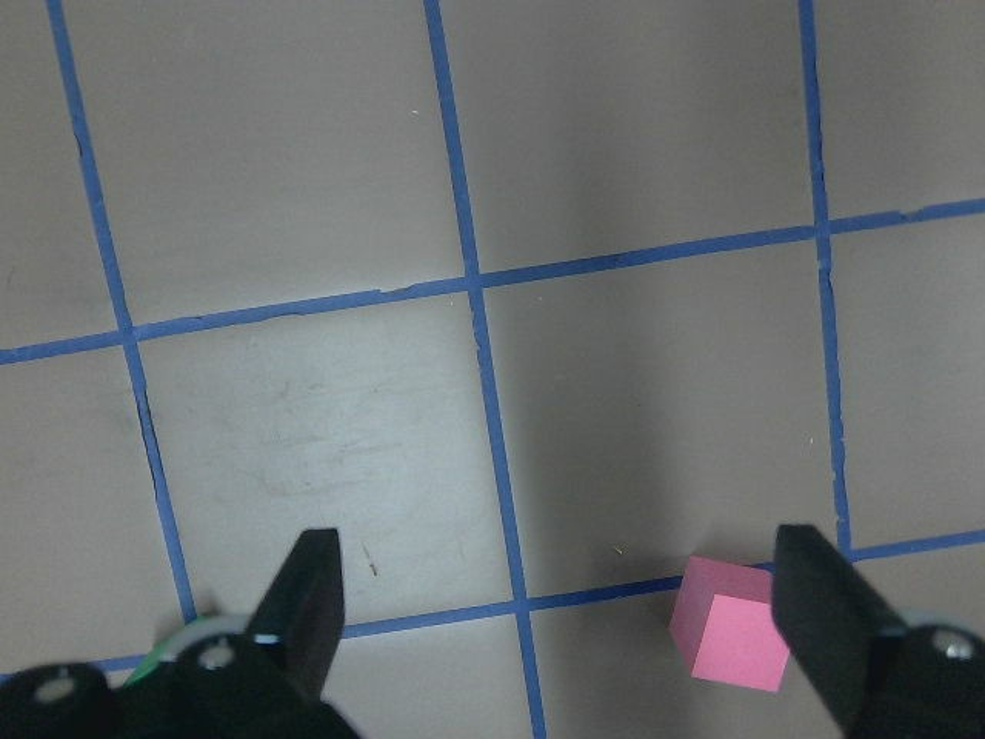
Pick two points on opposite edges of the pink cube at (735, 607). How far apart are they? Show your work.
Real size ≈ 7.7 cm
Edge pixels: (721, 680), (744, 567)
Apparent size = √((744 - 721)² + (680 - 567)²) = 115 px
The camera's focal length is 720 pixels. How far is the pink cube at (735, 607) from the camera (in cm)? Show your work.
Distance = focal length × real size / apparent size = 720 × 7.7 / 115 = 48.2 cm
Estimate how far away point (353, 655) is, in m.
0.525
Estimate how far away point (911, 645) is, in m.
0.101
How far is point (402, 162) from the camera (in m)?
0.471
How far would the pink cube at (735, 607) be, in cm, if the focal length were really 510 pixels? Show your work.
Distance = focal length × real size / apparent size = 510 × 7.7 / 115 = 34.1 cm
